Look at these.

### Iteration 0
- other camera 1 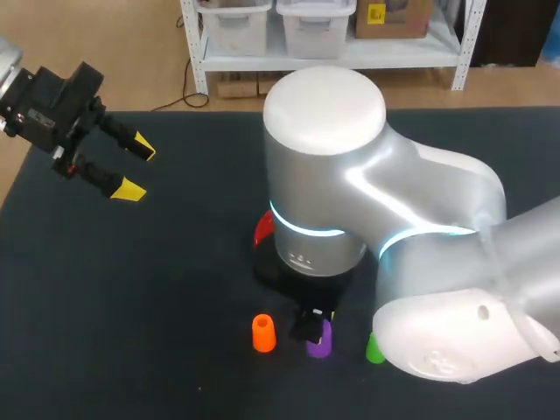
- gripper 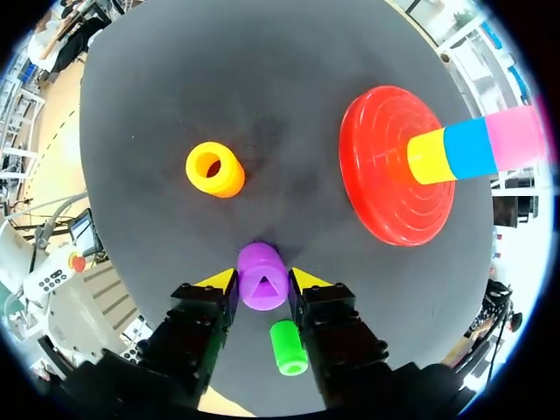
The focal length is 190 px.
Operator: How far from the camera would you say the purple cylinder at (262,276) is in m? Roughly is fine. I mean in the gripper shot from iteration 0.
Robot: 0.10 m
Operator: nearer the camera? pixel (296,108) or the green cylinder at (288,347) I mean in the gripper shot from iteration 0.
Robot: The green cylinder at (288,347)

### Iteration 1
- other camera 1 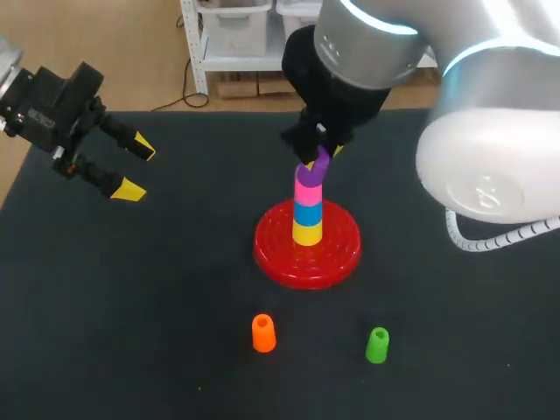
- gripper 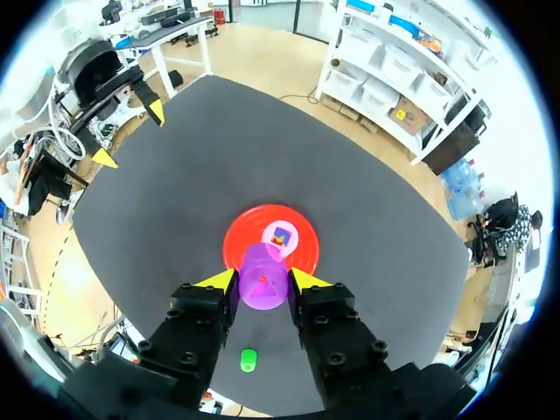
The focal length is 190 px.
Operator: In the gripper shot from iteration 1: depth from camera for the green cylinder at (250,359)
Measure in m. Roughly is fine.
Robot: 0.23 m
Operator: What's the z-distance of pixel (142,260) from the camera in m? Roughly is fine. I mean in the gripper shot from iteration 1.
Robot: 0.31 m
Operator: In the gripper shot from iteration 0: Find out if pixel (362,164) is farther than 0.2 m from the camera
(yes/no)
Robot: No
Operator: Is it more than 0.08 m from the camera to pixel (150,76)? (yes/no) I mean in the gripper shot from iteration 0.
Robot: Yes
